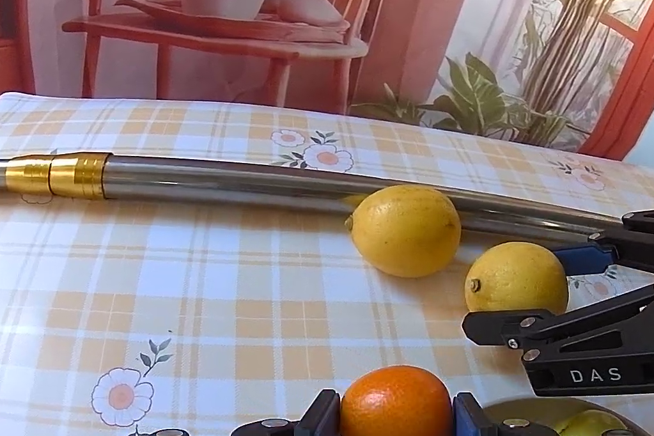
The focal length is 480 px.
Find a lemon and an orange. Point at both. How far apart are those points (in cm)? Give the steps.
Lemon: pixel (407, 229), depth ≈ 25.7 cm
Orange: pixel (396, 411), depth ≈ 13.6 cm
Offset in the image plane ≈ 6.8 cm
Depth offset = 25.7 - 13.6 = 12.1 cm
Distance = √(offset in the image plane² + depth offset²) = √(6.8² + 12.1²) = 13.9 cm
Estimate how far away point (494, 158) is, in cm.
42.8
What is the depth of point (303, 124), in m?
0.385
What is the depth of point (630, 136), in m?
0.748
